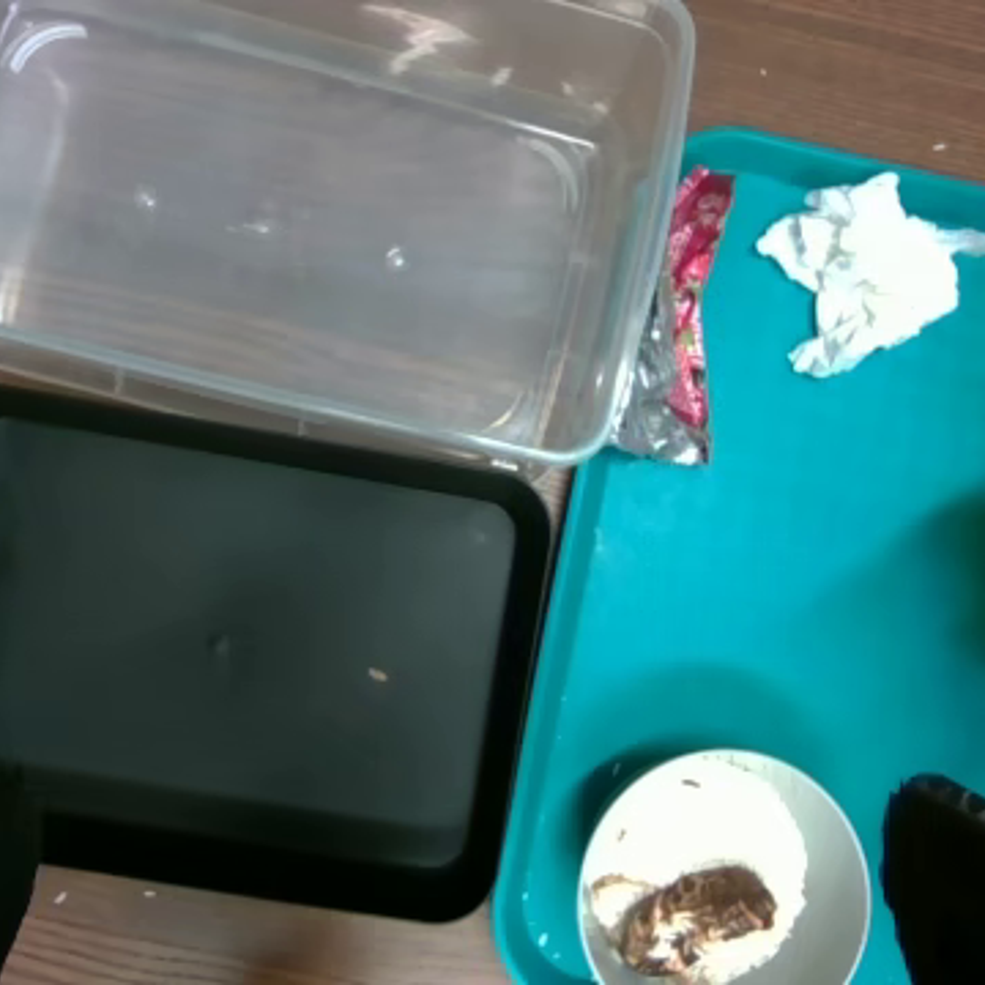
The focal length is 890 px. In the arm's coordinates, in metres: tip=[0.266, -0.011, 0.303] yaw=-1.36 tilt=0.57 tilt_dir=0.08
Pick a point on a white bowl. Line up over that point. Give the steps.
White bowl: at (841, 928)
Going straight down, the gripper lands at: (405, 641)
Offset right in the image ~ 0.185 m
Offset up in the image ~ -0.117 m
Image right, in the arm's axes = (cos(yaw), sin(yaw)) = (cos(-1.36), sin(-1.36)) = (0.209, -0.978)
Image up, in the arm's axes = (-sin(yaw), cos(yaw)) = (0.978, 0.209)
Move = offset right * image right + offset up * image up = 0.185 * (0.209, -0.978) + (-0.117) * (0.978, 0.209) = (-0.076, -0.205) m
Goal = tip + move = (0.266, -0.011) + (-0.076, -0.205) = (0.190, -0.216) m
Length of the move = sqrt((-0.076)**2 + (-0.205)**2) = 0.219 m
Lined up before the move (within 0.02 m)? 0.219 >= 0.02, so no
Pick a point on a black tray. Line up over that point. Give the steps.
Black tray: at (203, 614)
Going straight down, the gripper lands at: (405, 641)
Offset right in the image ~ -0.090 m
Offset up in the image ~ 0.011 m
Image right, in the arm's axes = (cos(yaw), sin(yaw)) = (cos(-1.36), sin(-1.36)) = (0.209, -0.978)
Image up, in the arm's axes = (-sin(yaw), cos(yaw)) = (0.978, 0.209)
Move = offset right * image right + offset up * image up = -0.090 * (0.209, -0.978) + 0.011 * (0.978, 0.209) = (-0.008, 0.090) m
Goal = tip + move = (0.266, -0.011) + (-0.008, 0.090) = (0.258, 0.079) m
Length of the move = sqrt((-0.008)**2 + 0.090**2) = 0.090 m
Lined up before the move (within 0.02 m)? 0.090 >= 0.02, so no
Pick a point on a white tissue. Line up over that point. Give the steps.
White tissue: at (865, 255)
Going straight down, the gripper lands at: (405, 641)
Offset right in the image ~ 0.205 m
Offset up in the image ~ 0.177 m
Image right, in the arm's axes = (cos(yaw), sin(yaw)) = (cos(-1.36), sin(-1.36)) = (0.209, -0.978)
Image up, in the arm's axes = (-sin(yaw), cos(yaw)) = (0.978, 0.209)
Move = offset right * image right + offset up * image up = 0.205 * (0.209, -0.978) + 0.177 * (0.978, 0.209) = (0.216, -0.163) m
Goal = tip + move = (0.266, -0.011) + (0.216, -0.163) = (0.482, -0.174) m
Length of the move = sqrt(0.216**2 + (-0.163)**2) = 0.271 m
Lined up before the move (within 0.02 m)? 0.271 >= 0.02, so no
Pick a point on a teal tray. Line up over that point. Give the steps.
Teal tray: at (800, 589)
Going straight down, the gripper lands at: (405, 641)
Offset right in the image ~ 0.185 m
Offset up in the image ~ 0.026 m
Image right, in the arm's axes = (cos(yaw), sin(yaw)) = (cos(-1.36), sin(-1.36)) = (0.209, -0.978)
Image up, in the arm's axes = (-sin(yaw), cos(yaw)) = (0.978, 0.209)
Move = offset right * image right + offset up * image up = 0.185 * (0.209, -0.978) + 0.026 * (0.978, 0.209) = (0.064, -0.175) m
Goal = tip + move = (0.266, -0.011) + (0.064, -0.175) = (0.330, -0.186) m
Length of the move = sqrt(0.064**2 + (-0.175)**2) = 0.186 m
Lined up before the move (within 0.02 m)? 0.186 >= 0.02, so no
